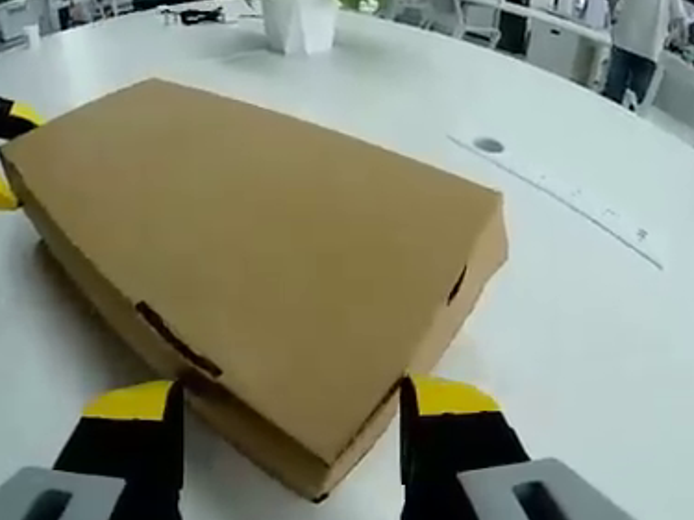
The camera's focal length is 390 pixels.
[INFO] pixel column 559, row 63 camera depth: 2373 mm
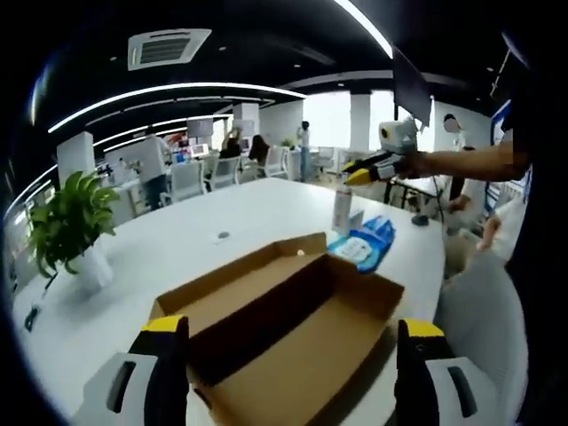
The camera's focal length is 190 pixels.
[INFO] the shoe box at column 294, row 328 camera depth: 288 mm
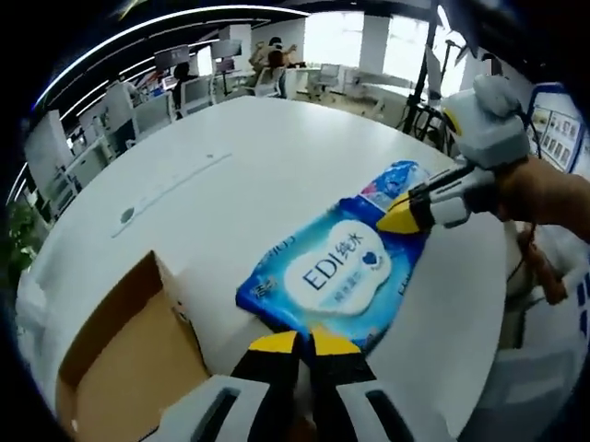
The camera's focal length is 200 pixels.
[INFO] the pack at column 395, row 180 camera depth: 223 mm
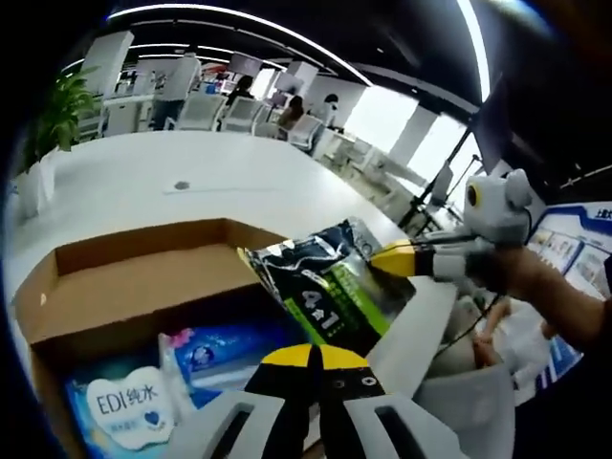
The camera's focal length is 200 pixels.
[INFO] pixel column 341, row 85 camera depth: 4082 mm
